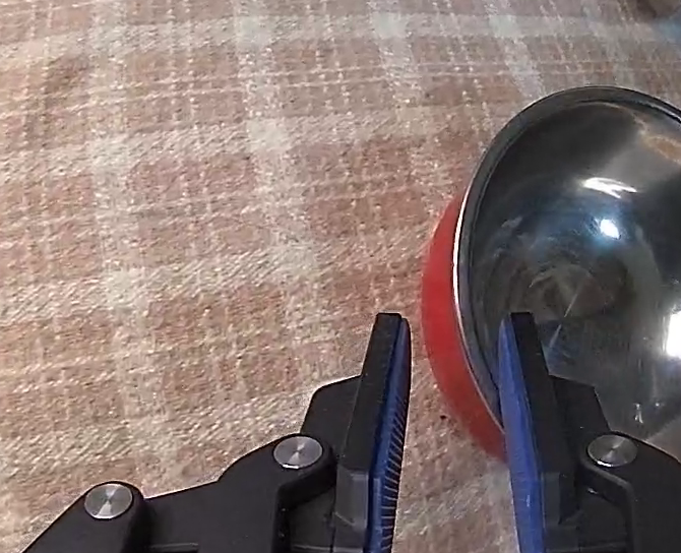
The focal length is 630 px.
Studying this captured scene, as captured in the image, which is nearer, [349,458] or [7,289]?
[349,458]

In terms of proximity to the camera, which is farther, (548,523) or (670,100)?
(670,100)

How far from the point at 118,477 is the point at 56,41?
129 millimetres

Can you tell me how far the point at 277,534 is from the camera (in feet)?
0.23

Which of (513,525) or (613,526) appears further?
(513,525)

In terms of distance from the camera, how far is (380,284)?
18.1 cm

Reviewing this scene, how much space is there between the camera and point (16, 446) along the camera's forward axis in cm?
14.6

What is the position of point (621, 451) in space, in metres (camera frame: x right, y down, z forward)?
(0.037, 0.025, 0.078)

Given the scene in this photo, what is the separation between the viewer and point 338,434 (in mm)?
92

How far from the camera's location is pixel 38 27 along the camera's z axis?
17.4 cm

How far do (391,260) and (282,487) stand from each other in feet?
0.37

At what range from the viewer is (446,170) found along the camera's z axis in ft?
0.64

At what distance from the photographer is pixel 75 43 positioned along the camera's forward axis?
17.5 cm

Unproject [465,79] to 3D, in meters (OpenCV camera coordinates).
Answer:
(0.042, -0.068, 0.204)

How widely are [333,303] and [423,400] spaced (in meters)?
0.04

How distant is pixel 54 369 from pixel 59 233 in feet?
0.12

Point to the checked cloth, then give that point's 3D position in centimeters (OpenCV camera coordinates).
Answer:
(9,206), at (-9.5, -1.5, 16.0)

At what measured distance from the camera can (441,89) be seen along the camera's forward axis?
0.20 metres
